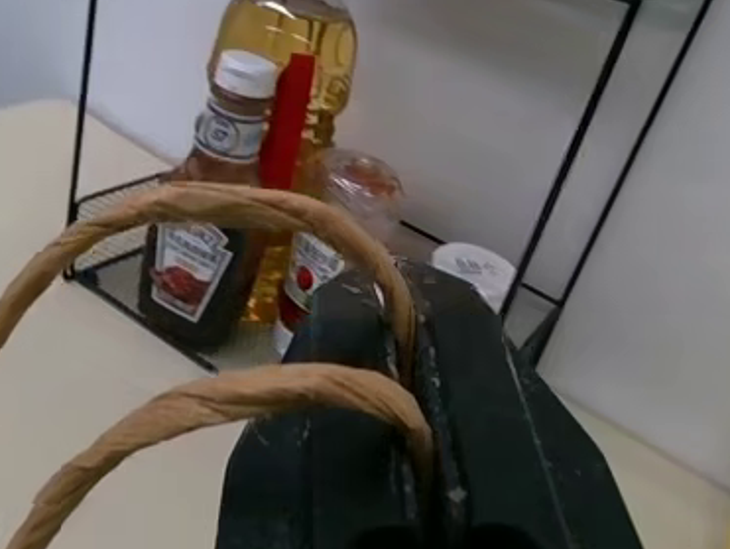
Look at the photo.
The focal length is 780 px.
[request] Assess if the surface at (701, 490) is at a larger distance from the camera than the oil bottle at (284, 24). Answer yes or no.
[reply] yes
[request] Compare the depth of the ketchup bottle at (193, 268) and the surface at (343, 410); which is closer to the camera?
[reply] the surface at (343, 410)
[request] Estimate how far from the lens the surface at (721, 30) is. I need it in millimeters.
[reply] 451 mm
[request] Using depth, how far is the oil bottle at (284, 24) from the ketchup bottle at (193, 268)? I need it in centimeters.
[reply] 15.7 cm
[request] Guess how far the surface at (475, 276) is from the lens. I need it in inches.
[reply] 18.8 in
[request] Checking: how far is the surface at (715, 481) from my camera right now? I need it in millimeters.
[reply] 544 mm
